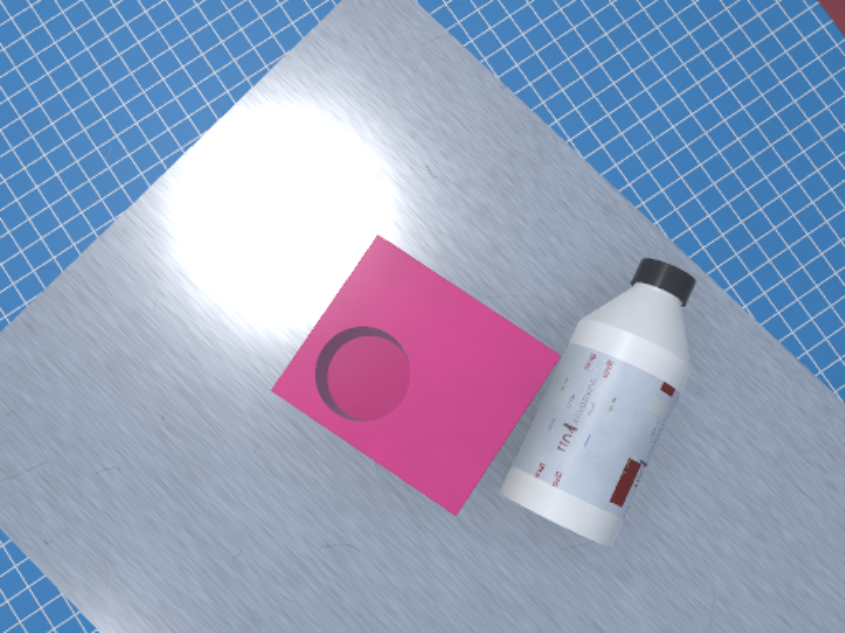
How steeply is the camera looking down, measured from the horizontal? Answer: 84 degrees
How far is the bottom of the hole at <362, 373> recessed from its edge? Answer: 5.6 centimetres
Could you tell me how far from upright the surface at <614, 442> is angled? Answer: 80 degrees
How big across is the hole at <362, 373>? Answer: 4.5 centimetres
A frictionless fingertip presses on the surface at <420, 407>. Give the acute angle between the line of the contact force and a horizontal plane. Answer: 90 degrees
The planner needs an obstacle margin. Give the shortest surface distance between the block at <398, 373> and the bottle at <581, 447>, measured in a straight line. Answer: 0.5 centimetres
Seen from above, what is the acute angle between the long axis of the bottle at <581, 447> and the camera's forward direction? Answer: 26 degrees
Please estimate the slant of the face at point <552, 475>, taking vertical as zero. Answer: 61 degrees
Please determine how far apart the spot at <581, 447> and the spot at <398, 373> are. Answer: 10.9 centimetres
